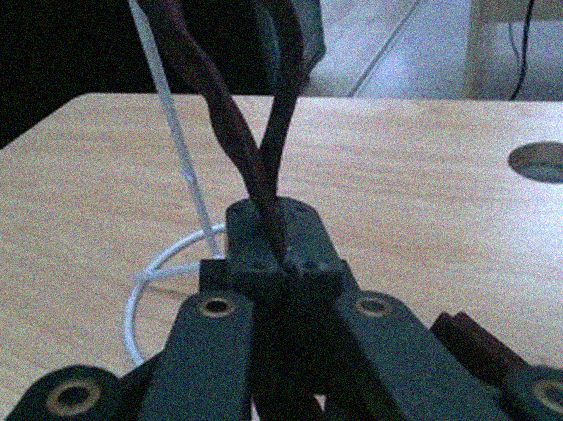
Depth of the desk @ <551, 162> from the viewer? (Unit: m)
Estimated at 0.327 m.

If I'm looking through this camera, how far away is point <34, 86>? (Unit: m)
The camera is 0.966 m from point <34, 86>.

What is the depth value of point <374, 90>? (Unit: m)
Maybe 1.891 m.

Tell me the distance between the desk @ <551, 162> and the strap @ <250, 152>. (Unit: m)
Best guess: 0.302 m.

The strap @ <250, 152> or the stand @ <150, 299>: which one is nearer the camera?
The strap, it seems.

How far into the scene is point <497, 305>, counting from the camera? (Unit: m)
Approximately 0.242 m.

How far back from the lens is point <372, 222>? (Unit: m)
The depth is 0.306 m.

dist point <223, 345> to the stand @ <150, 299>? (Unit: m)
Roughly 0.239 m.

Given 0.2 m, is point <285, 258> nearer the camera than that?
Yes

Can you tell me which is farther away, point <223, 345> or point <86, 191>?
The farther one is point <86, 191>.

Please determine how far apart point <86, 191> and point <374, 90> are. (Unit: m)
About 1.656 m apart.

